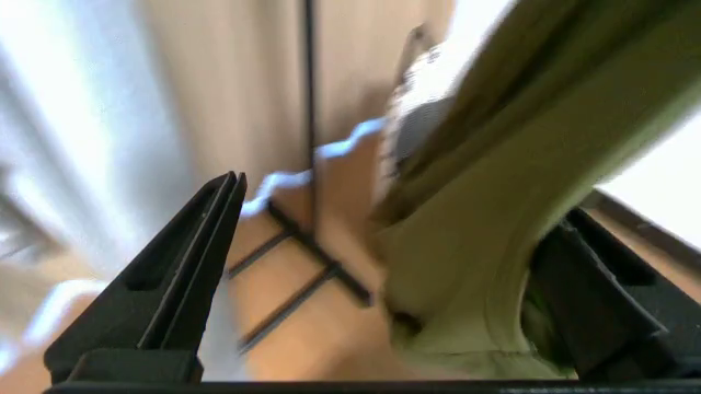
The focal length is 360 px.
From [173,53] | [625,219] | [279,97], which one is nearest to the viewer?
[173,53]

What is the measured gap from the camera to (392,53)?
1.003m

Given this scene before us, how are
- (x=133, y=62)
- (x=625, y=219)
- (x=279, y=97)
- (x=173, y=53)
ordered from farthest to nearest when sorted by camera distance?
(x=625, y=219), (x=279, y=97), (x=173, y=53), (x=133, y=62)

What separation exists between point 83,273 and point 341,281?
562 mm

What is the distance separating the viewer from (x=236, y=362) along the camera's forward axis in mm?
422

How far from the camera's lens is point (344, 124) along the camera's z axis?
3.471 ft

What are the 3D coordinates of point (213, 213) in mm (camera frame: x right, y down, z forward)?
(-48, 6, 129)

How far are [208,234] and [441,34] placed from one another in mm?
1163

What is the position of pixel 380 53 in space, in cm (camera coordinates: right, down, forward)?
(8.8, -38.2, 96.5)

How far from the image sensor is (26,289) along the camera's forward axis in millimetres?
706

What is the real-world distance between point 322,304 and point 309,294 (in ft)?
0.128

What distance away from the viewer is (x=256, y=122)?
2.750ft

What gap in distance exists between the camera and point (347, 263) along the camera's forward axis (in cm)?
89.3

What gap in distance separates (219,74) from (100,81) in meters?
0.594

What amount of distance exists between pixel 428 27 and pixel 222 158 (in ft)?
2.277

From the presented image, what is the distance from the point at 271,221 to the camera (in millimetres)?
957

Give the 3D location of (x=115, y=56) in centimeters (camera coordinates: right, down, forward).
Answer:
(-9.6, -5.8, 14.9)

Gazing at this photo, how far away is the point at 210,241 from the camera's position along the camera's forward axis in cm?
12.7

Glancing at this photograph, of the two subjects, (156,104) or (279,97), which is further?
(279,97)

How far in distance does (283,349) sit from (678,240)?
3.560 feet

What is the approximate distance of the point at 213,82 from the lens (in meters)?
0.697

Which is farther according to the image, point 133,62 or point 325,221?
point 325,221

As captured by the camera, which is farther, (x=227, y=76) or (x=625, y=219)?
(x=625, y=219)
